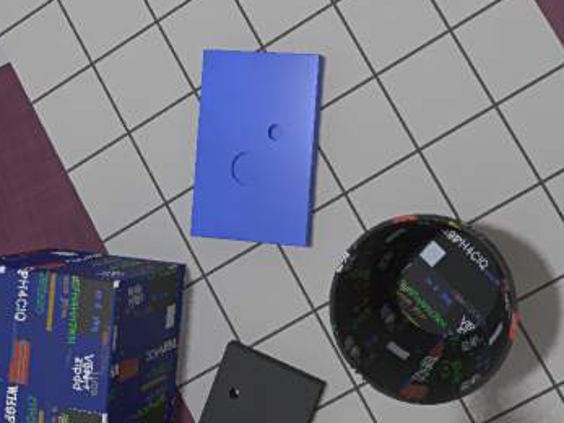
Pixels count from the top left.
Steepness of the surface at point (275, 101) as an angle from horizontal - 0 deg
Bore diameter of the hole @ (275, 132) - 0.3 in
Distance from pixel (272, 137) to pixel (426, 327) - 4.7 in
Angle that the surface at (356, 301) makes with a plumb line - 6 deg
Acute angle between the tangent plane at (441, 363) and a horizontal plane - 83 deg
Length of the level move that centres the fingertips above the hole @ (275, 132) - 4.2 in
